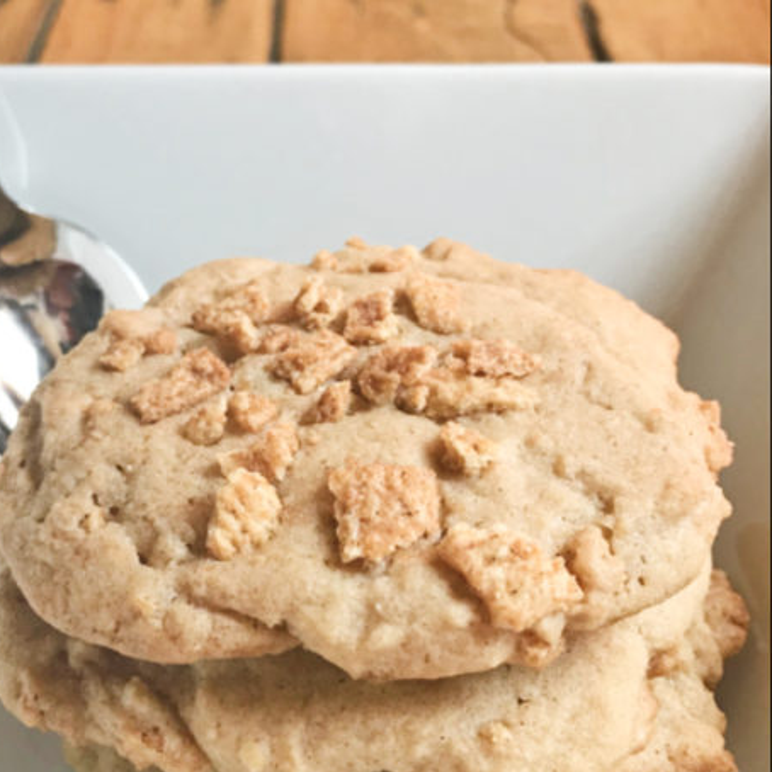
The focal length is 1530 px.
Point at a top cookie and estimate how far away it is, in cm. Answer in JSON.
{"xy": [364, 465], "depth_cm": 16.6}
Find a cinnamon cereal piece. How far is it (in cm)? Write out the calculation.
Location: (510, 575)
Edge pixels: (444, 536), (568, 609)
Apparent size = sqrt((568 - 444)**2 + (609 - 536)**2) = 144 px
Physical size ~ 1.5 cm
Distance from the camera = focal length * physical size / apparent size = 1530 * 1.5 / 144 = 15.9 cm
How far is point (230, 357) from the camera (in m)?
0.189
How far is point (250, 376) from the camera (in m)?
0.184
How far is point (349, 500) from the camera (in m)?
0.161
